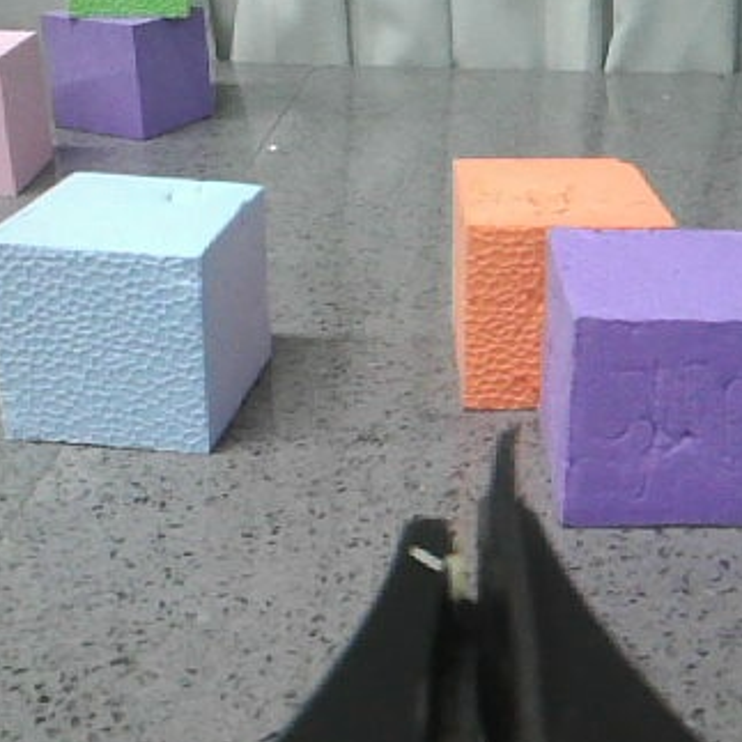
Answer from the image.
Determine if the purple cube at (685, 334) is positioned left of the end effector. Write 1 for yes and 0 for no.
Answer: 0
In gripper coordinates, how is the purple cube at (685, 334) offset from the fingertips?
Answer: 2.0 inches right, 1.2 inches down, 5.7 inches forward
